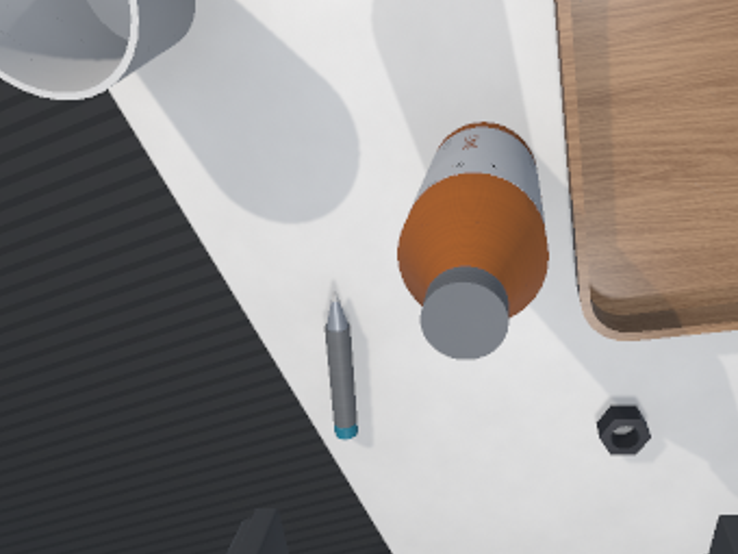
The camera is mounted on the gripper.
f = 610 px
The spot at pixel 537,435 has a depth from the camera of four hundred twenty-nine millimetres.
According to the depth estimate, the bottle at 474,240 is two hundred twenty-one millimetres from the camera.
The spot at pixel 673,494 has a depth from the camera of four hundred twenty-seven millimetres.
